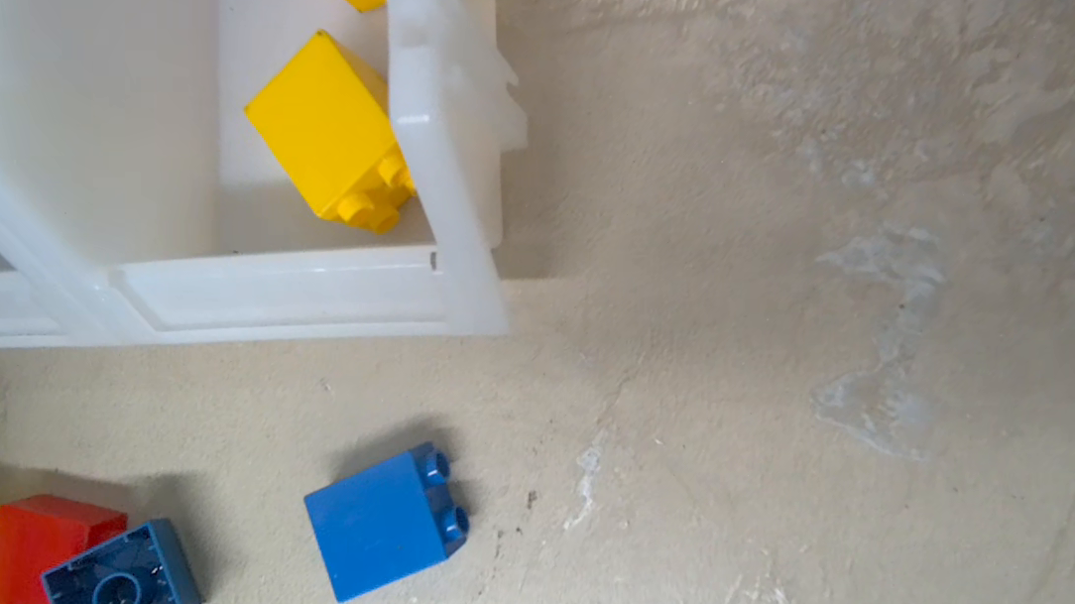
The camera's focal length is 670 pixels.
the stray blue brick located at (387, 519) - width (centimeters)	4.2
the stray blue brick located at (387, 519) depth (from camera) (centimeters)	19.7
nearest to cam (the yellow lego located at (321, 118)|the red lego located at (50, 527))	yellow lego
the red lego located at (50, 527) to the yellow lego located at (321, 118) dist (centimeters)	16.3
